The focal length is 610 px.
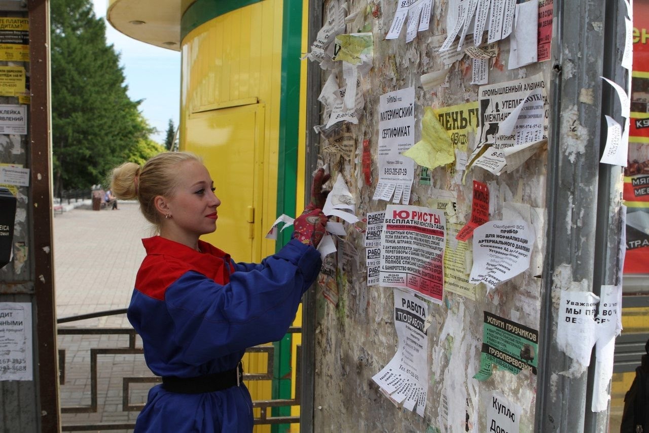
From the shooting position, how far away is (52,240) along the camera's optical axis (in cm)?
337

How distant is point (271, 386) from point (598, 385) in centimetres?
327

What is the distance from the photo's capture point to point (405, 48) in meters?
1.70

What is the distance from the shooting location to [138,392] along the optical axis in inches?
253

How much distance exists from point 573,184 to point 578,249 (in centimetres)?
11

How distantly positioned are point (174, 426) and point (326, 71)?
1.41 metres

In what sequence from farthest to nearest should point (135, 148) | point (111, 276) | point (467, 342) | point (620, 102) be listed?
1. point (135, 148)
2. point (111, 276)
3. point (467, 342)
4. point (620, 102)

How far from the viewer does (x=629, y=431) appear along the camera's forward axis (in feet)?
5.72

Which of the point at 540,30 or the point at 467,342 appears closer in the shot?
the point at 540,30

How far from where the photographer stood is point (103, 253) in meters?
15.9

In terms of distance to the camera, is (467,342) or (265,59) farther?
(265,59)

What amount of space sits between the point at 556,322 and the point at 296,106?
9.74ft

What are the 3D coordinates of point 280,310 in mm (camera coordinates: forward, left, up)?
(1911, 137, -294)

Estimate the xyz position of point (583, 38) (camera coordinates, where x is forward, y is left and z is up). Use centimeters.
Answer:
(102, -43, 29)

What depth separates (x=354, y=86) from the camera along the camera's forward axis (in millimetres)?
2043

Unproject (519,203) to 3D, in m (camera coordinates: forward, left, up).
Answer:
(1.19, -0.38, 0.03)

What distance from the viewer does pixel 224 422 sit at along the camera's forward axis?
2172mm

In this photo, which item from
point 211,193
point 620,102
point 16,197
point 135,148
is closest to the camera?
point 620,102

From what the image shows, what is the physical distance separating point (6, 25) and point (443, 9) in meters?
2.69

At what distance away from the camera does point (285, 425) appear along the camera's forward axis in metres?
4.20

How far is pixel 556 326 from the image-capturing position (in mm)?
1069

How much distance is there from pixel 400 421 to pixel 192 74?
4.11 m
